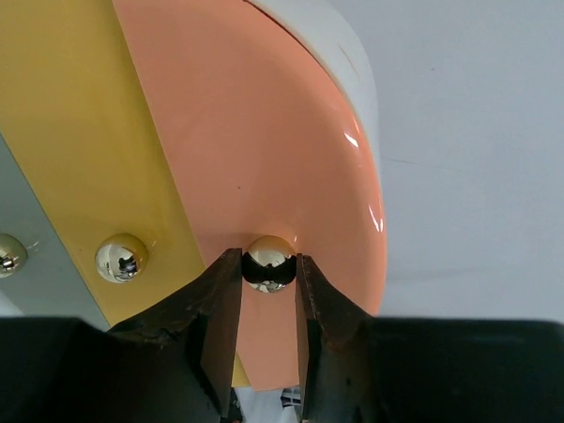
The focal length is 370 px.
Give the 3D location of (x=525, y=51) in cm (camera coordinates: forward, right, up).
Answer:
(42.1, 28.0, 18.4)

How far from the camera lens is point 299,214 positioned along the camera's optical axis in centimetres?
14.0

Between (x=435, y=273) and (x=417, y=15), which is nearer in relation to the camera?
(x=417, y=15)

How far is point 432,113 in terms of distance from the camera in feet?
1.561

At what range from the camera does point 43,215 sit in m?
0.182

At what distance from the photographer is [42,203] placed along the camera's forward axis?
176 mm

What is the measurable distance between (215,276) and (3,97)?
120 millimetres

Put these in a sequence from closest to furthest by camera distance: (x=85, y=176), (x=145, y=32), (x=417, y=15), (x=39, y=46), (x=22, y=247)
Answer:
1. (x=145, y=32)
2. (x=39, y=46)
3. (x=85, y=176)
4. (x=22, y=247)
5. (x=417, y=15)

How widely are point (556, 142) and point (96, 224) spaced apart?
1.691 feet

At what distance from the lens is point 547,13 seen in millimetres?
401

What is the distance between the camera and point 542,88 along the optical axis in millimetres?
432

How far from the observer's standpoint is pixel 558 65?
16.52 inches

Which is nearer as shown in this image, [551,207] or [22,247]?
[22,247]

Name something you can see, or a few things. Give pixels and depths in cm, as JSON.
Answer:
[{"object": "gold knob", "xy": [270, 266], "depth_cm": 13.8}]

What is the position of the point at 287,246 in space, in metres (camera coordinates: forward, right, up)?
(0.142, 0.002, -0.013)

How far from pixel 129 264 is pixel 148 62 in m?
0.090

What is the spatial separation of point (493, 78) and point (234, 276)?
0.457 meters

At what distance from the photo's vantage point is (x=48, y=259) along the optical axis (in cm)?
19.7
